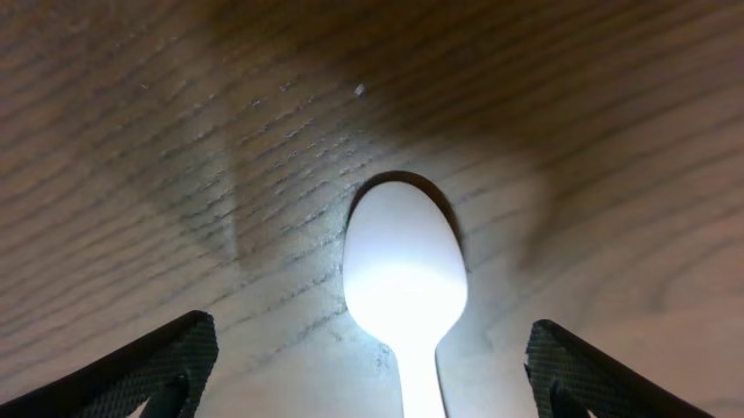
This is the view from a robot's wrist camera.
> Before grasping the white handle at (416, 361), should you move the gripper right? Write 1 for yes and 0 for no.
1
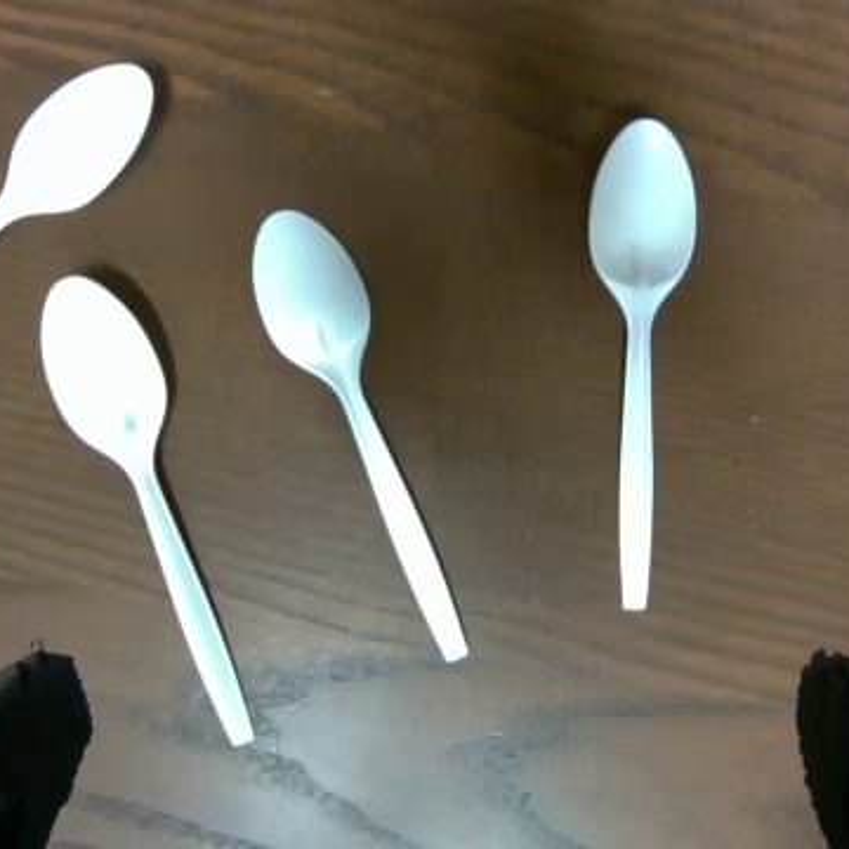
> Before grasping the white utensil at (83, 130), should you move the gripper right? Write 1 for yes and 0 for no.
0
